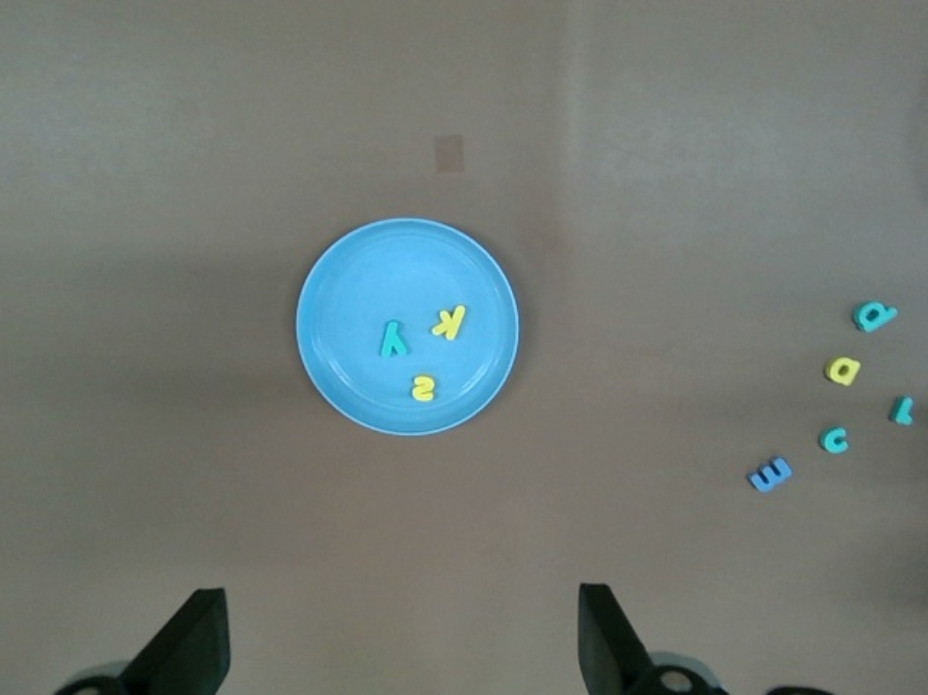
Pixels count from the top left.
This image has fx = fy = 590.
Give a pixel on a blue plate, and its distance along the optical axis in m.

column 350, row 292, 0.537 metres

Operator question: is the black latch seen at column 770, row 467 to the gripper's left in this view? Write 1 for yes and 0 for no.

black latch not visible

